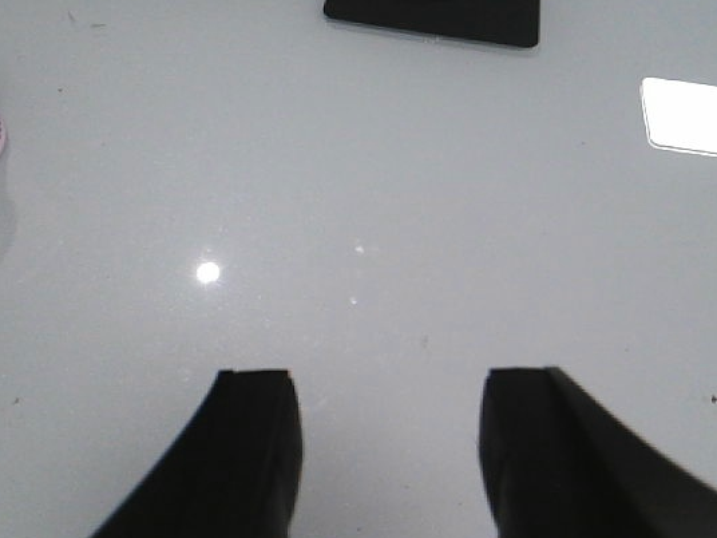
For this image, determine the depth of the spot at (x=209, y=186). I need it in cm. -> Roughly 39.9 centimetres
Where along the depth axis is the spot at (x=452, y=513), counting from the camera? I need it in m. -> Roughly 0.304 metres
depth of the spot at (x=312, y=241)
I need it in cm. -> Roughly 38.0 centimetres
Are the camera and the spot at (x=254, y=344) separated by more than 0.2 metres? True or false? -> True
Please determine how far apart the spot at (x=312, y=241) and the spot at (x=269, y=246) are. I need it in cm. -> Roughly 2.5 centimetres
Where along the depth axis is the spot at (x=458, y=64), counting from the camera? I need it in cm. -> Roughly 46.9 centimetres
